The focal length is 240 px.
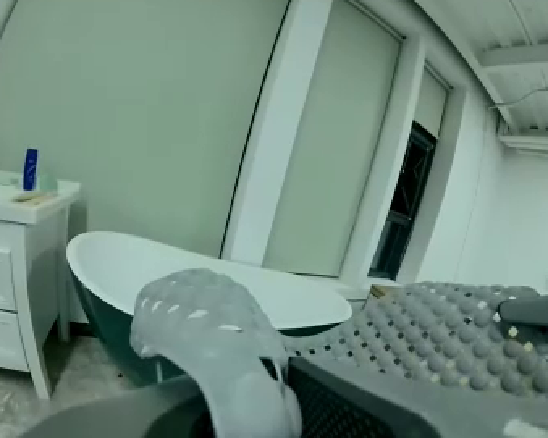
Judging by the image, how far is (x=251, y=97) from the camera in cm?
128.4

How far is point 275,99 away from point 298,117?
157mm

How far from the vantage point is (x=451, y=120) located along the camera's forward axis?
184.8 cm

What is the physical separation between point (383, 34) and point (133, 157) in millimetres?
1855

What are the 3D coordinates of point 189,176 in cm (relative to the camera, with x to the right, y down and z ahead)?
(-44.0, -22.4, 124.6)

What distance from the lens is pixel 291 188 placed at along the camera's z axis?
1483 mm

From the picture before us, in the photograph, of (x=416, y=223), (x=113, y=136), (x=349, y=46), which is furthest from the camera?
(x=416, y=223)

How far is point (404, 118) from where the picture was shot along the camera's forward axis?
59.67 inches

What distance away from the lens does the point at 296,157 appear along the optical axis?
1.444 meters

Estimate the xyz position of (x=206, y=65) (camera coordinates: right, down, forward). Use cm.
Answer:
(-35.2, -80.2, 114.8)

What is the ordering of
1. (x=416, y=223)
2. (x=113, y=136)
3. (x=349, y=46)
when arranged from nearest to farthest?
1. (x=113, y=136)
2. (x=349, y=46)
3. (x=416, y=223)

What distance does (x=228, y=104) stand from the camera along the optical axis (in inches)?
48.98

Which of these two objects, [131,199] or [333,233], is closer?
[131,199]

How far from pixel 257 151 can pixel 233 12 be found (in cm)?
81.2

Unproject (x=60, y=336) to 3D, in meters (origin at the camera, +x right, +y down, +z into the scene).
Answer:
(-1.062, 0.564, 0.905)

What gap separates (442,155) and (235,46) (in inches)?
74.07

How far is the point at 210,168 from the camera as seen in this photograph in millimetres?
1284

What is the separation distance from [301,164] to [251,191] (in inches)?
15.61

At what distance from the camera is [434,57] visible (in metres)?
1.589

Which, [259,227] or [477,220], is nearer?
[259,227]

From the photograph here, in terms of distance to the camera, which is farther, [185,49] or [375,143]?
[375,143]

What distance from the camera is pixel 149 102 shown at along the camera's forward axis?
42.62 inches

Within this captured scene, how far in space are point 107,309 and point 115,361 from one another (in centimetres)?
23.5
